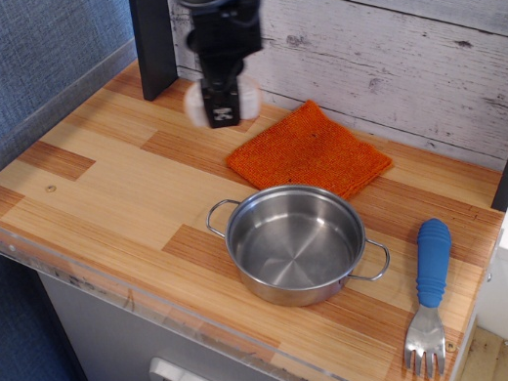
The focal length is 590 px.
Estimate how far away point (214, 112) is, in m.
0.453
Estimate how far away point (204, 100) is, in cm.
43.2
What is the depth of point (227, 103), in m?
0.418
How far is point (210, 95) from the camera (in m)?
0.428
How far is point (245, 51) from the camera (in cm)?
42.3
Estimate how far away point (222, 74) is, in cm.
40.9
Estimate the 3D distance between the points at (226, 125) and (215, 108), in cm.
2.0
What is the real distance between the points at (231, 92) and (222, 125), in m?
0.043
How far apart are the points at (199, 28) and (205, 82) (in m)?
0.039
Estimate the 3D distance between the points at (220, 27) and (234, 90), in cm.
4.5
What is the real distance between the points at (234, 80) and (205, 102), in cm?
2.7
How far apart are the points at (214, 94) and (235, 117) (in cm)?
3.8
